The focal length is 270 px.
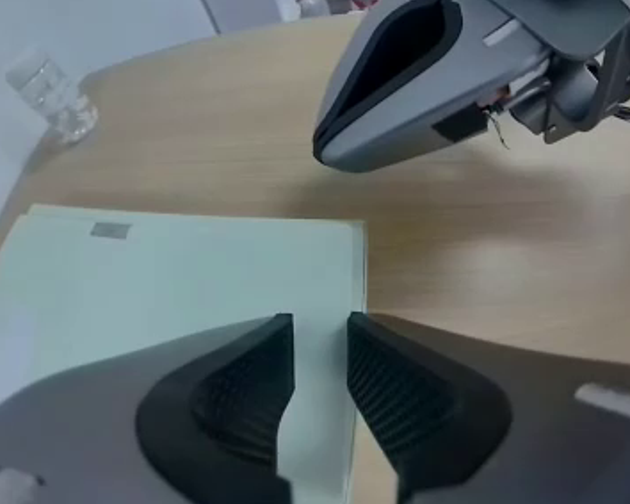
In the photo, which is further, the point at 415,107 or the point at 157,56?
the point at 157,56

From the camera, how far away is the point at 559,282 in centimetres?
14.7

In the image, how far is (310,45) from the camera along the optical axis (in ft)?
0.875

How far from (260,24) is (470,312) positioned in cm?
107.0

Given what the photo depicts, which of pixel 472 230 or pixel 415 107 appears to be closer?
pixel 415 107

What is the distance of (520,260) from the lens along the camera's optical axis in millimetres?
157

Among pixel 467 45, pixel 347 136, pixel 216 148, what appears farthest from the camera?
pixel 216 148

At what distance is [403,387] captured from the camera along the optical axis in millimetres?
73

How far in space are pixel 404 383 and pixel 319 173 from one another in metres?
0.167

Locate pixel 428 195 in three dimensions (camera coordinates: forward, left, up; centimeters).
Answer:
(18.4, -8.3, 3.9)

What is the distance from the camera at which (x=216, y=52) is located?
0.298 meters

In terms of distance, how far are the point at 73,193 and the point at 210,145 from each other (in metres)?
0.193

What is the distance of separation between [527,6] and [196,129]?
0.284 metres

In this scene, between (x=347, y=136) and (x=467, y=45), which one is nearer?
(x=467, y=45)

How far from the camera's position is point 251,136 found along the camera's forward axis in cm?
23.1

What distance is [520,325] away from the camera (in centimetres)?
14.6

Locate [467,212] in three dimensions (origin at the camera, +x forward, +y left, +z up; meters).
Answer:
(0.175, -0.108, 0.025)

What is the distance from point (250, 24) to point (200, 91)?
0.781 meters

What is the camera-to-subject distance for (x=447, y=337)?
7.7 cm

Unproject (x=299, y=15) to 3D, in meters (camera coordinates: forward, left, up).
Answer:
(0.868, 0.069, 1.001)

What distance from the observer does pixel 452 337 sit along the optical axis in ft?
0.251

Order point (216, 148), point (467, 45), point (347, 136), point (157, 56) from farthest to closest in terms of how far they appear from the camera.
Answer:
point (157, 56) → point (216, 148) → point (347, 136) → point (467, 45)
